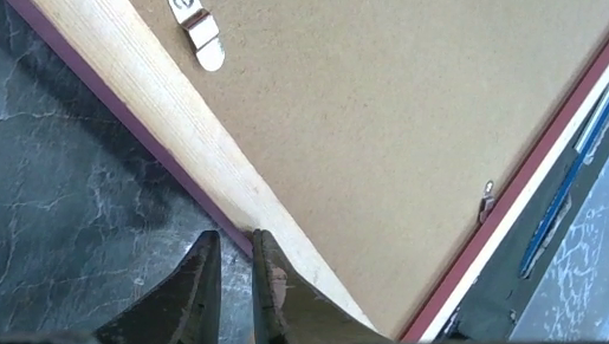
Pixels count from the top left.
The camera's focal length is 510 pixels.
[request] Of the two, pixel 10,272 and pixel 170,297, which one is farther back?
[reply] pixel 10,272
[request] Is the distance from the camera to pixel 70,151 smaller than the distance from the camera to pixel 370,279?
[reply] yes
[request] Pixel 221,18 is how far from pixel 419,69 in millimeters?
[reply] 94
[request] What's the as-the-crow-flies distance from pixel 370,279 to pixel 70,151 in millimeters?
[reply] 144
[request] How far does pixel 419,69 lie from the point of view of this shot in millimeters?
[reply] 198
[request] What distance separates pixel 438,228 from the camera in millimeters?
[reply] 251
[request] What is the distance between the camera and pixel 221,18 in millimeters?
[reply] 129
